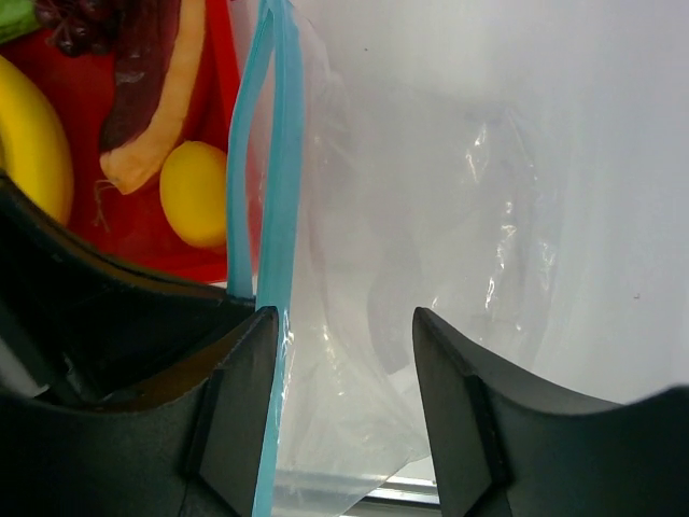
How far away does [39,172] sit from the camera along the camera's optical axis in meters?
0.30

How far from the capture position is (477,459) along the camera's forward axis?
7.9 cm

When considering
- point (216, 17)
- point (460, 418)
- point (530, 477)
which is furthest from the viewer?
point (216, 17)

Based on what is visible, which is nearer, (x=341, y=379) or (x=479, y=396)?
(x=479, y=396)

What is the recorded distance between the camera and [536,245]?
0.35 metres

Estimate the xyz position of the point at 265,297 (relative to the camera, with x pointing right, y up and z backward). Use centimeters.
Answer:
(-3.3, -1.4, -16.7)

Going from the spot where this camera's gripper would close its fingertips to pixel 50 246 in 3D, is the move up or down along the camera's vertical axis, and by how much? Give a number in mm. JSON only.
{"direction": "up", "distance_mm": 24}

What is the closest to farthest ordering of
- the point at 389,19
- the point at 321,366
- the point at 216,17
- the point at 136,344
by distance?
the point at 136,344, the point at 216,17, the point at 389,19, the point at 321,366

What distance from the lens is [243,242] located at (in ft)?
0.58

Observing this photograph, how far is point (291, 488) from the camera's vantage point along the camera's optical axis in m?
0.40

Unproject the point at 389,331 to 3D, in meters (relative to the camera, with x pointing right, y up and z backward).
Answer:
(0.035, -0.060, -0.372)

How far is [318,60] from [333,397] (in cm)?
29.2

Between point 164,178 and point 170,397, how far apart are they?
278 mm

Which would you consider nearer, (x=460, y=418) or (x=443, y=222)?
(x=460, y=418)

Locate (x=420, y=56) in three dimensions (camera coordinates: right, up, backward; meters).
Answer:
(0.058, 0.167, -0.340)

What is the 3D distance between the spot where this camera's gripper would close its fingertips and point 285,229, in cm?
4.1

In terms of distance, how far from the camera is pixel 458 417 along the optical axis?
92 millimetres

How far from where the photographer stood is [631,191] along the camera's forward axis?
0.34 metres

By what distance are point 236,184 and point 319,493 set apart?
0.34m

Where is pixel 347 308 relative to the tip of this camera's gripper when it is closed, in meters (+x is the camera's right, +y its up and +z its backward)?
(0.000, -0.021, -0.222)

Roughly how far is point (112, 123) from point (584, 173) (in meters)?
0.39

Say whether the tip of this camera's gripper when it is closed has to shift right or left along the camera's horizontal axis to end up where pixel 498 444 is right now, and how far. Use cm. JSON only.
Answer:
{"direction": "right", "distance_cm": 2.6}

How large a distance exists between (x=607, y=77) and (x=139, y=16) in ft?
1.22

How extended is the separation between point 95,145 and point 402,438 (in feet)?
1.23

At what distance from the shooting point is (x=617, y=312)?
35.5 centimetres

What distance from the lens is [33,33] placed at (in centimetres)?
35.5
